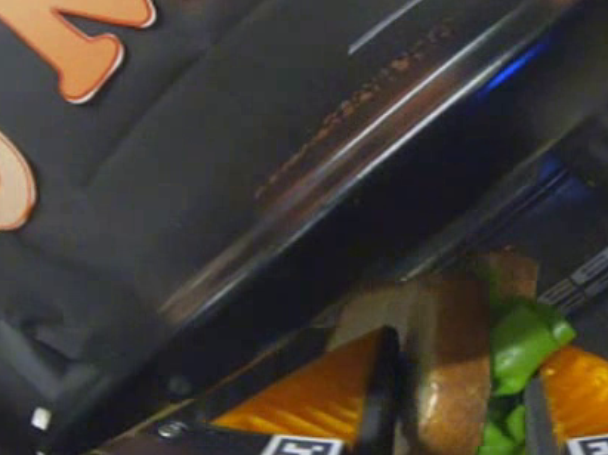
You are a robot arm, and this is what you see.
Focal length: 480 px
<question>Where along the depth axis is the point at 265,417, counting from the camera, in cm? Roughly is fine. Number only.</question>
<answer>10</answer>
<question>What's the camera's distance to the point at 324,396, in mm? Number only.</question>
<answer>107</answer>
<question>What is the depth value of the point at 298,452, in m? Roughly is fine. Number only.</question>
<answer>0.08</answer>
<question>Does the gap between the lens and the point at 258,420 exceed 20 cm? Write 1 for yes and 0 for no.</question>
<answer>0</answer>
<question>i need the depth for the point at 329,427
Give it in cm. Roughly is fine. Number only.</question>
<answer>9</answer>
